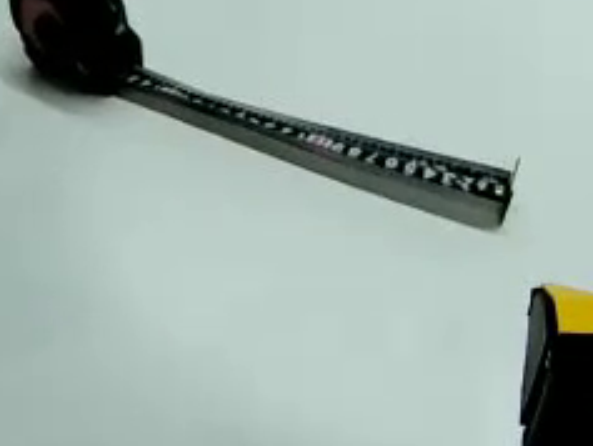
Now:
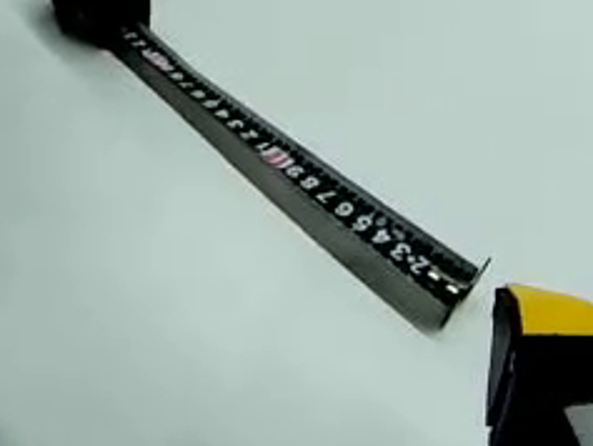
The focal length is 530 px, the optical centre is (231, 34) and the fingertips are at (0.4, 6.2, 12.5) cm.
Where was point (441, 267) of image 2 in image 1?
[484, 178]
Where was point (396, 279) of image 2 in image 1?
[454, 199]
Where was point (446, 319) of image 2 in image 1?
[503, 215]
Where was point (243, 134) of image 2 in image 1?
[279, 133]
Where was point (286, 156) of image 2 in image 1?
[324, 138]
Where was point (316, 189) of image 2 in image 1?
[362, 155]
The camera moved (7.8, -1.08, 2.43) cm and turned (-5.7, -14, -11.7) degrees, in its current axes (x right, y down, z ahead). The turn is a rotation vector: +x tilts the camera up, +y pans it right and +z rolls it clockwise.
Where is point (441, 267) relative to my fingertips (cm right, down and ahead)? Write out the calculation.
Same point in image 1: (484, 178)
Lens distortion: noticeable, but triangulation still works here
Corrected for the turn = (484, 178) rotated by (5.7, 14, 11.7) degrees = (620, 209)
Parallax in x = 620 − 441 = 179 px
Pixels from centre = 620 − 231 = 389 px
Depth = (focal length × move right − pixels from centre × move ahead) / parallax = (530 × 7.8 − 389 × 2.43) / 179 = (4134 − 945.27) / 179 = 3188.73 / 179 = 17.8 cm
Right of the camera ≈ 8.0 cm
Down from the camera ≈ 8.9 cm
Offset = (right, down, depth) − fingertips = (8.0, 8.9, 17.8) − (0.4, 6.2, 12.5) = (7.6, 2.7, 5.3) cm
If I closed now, would that point be between the fingertips? no
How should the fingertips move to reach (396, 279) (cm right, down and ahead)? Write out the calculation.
Same point in image 1: (454, 199)
Lens distortion: noticeable, but triangulation still works here
Corrected for the turn = (454, 199) rotated by (5.7, 14, 11.7) degrees = (576, 221)
Parallax in x = 576 − 396 = 180 px
Pixels from centre = 576 − 231 = 345 px
Depth = (focal length × move right − pixels from centre × move ahead) / parallax = (530 × 7.8 − 345 × 2.43) / 180 = (4134 − 838.35) / 180 = 3295.65 / 180 = 18.3 cm
Right of the camera ≈ 6.4 cm
Down from the camera ≈ 9.5 cm
Offset = (right, down, depth) − fingertips = (6.4, 9.5, 18.3) − (0.4, 6.2, 12.5) = (6.0, 3.3, 5.8) cm
If I closed now, would that point be between the fingertips? no
